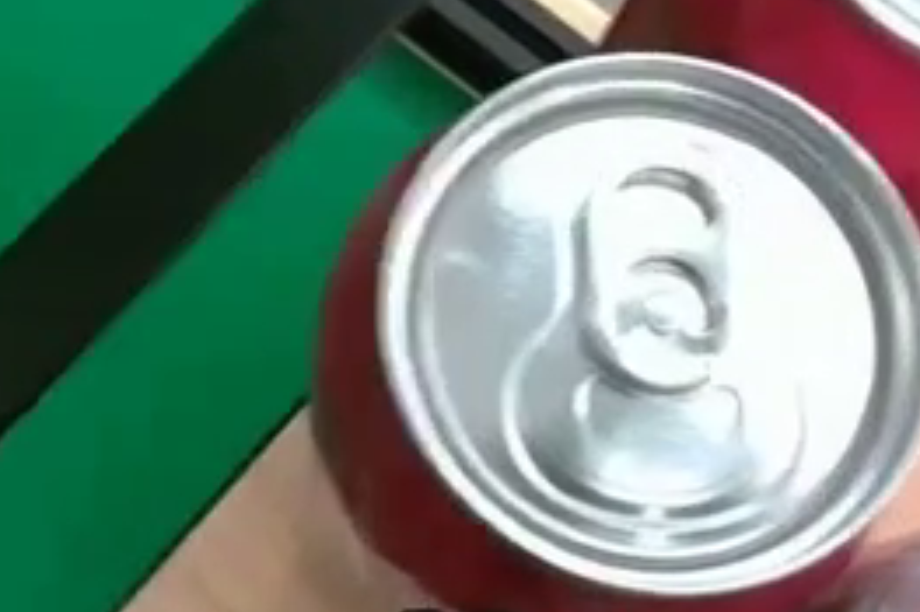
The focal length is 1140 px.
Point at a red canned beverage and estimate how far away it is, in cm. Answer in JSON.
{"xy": [627, 375], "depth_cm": 10.5}
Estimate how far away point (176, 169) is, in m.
0.095
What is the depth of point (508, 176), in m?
0.109
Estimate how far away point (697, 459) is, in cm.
10.5
